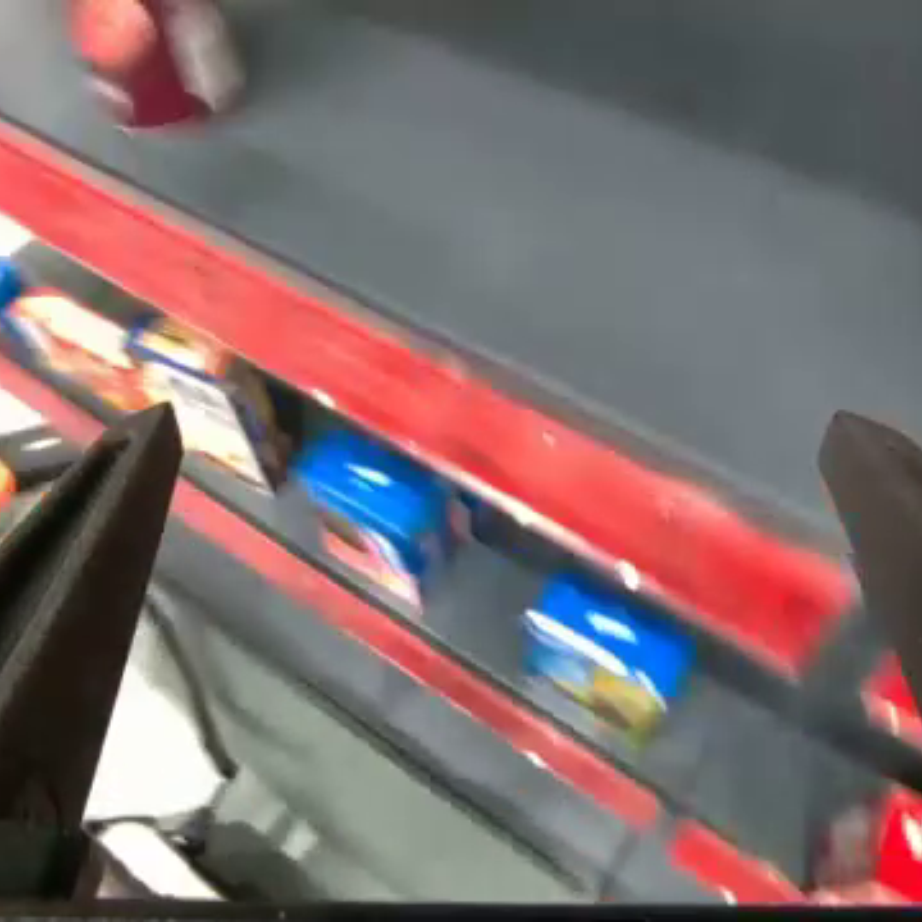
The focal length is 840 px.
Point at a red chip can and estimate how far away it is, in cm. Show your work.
Pixel: (157, 49)
Edges: (88, 64), (236, 64)
Size in pixels = 236 - 88 = 148 px
True size ≈ 6.1 cm
Depth = focal length · true size / size in pixels = 840 · 6.1 / 148 = 34.6 cm
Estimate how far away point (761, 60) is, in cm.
35.6
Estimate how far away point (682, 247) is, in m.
0.311
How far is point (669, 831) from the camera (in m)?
0.597
